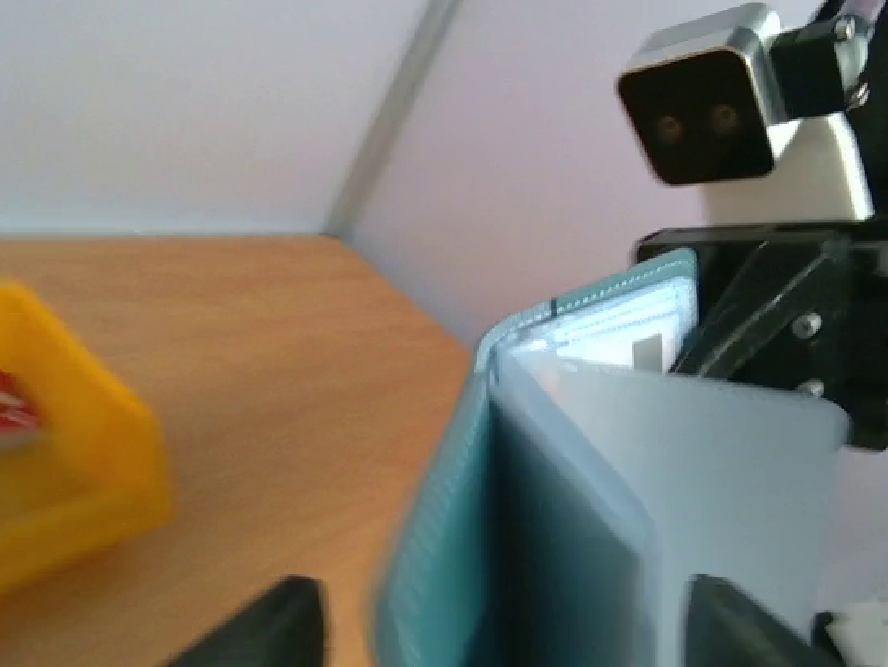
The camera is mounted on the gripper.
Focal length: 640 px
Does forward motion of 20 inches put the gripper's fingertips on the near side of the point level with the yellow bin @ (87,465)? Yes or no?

No.

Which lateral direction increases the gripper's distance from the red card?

Right.

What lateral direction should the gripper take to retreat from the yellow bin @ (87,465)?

Right.

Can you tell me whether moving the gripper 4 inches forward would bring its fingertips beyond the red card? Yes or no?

No.

